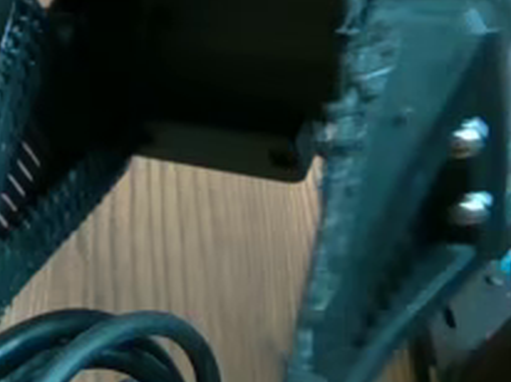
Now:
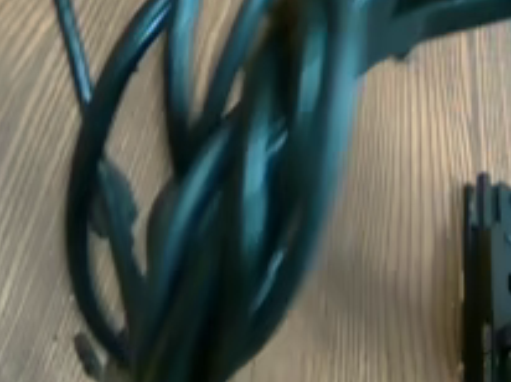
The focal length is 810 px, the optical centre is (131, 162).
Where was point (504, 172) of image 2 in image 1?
hidden
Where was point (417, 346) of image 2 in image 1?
out of view
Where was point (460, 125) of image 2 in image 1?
hidden
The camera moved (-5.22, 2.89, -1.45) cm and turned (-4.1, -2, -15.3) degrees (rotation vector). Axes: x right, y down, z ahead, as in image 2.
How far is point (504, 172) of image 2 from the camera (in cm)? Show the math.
In image 1: hidden, so can't triangulate
Depth by eye ~ 58.1 cm
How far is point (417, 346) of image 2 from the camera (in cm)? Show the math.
In image 1: out of view, so can't triangulate
Depth by eye ~ 44.9 cm
